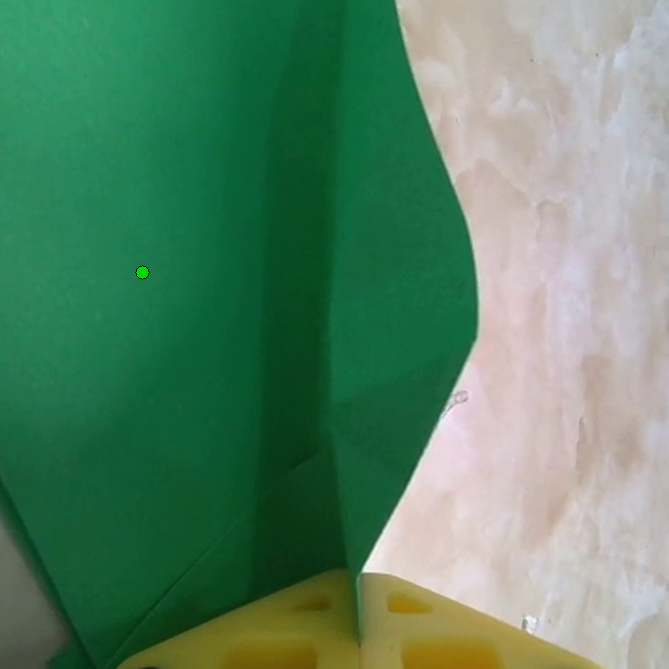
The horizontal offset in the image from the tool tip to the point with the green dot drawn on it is 2.7 centimeters to the left.
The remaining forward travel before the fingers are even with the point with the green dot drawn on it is 0.6 centimeters.
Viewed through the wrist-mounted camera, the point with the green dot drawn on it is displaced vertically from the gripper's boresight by 4.9 centimeters up.
